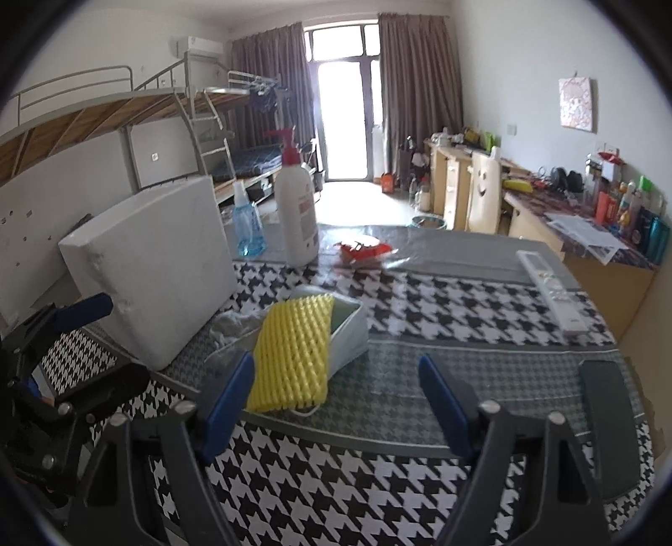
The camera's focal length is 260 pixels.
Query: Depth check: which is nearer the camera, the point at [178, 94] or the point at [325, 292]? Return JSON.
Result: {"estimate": "point at [325, 292]"}
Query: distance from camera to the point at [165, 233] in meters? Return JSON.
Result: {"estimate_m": 0.21}
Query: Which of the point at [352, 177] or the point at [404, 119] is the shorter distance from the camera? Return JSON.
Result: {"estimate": "point at [404, 119]"}
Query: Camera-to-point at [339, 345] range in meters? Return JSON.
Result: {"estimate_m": 0.21}
